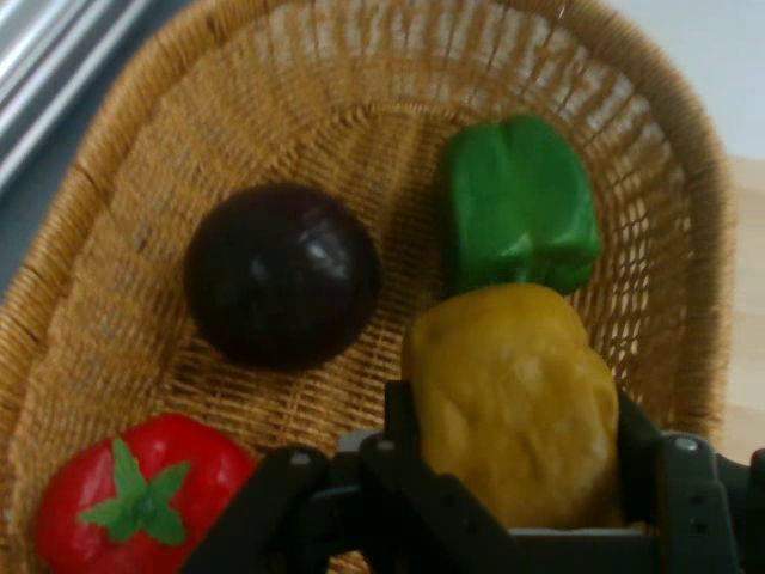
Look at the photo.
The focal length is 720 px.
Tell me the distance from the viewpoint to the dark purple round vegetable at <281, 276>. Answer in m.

The dark purple round vegetable at <281, 276> sits about 0.269 m away.

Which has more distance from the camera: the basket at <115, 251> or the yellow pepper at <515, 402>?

The basket is further away.

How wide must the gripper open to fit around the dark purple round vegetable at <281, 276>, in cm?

Around 7.7 cm, I'd say.

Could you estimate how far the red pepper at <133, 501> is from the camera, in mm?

Its depth is about 242 mm.

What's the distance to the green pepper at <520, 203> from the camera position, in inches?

Its depth is about 11.7 in.

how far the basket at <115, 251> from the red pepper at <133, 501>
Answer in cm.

My estimate is 11.6 cm.

